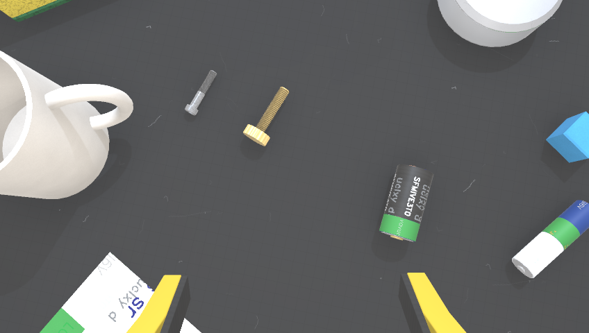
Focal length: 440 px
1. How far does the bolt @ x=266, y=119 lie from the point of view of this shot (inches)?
~12.7 inches
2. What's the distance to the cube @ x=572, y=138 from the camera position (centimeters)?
~30.9 centimeters
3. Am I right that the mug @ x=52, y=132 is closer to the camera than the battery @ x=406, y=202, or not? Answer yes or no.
yes
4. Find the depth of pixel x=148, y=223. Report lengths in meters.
~0.325 meters
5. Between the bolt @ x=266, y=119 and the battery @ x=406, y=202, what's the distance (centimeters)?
~11.6 centimeters
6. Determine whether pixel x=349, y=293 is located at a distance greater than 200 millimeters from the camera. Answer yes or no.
yes
